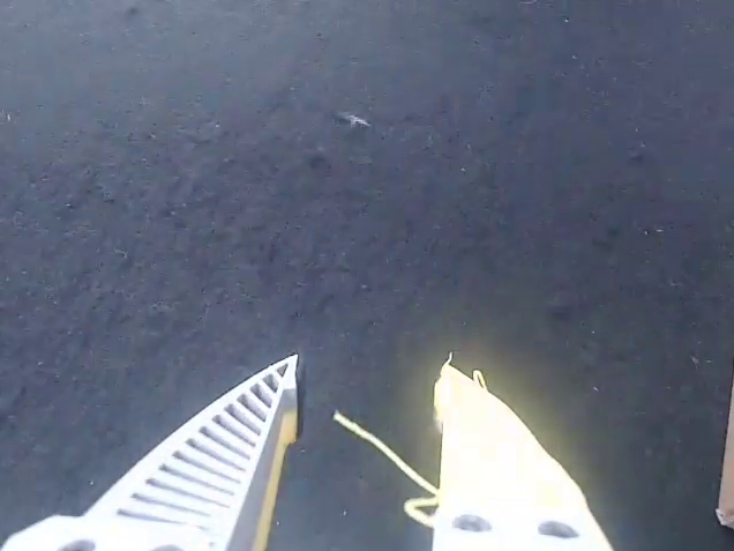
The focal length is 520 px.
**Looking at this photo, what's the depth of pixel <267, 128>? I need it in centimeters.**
26.8 cm.

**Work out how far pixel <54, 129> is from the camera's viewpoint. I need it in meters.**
0.267 m.

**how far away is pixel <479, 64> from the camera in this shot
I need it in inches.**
11.7 in.

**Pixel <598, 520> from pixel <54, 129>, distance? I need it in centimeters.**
29.6 cm.

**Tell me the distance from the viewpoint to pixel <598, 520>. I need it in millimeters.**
172 mm.

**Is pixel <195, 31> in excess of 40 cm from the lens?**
No.

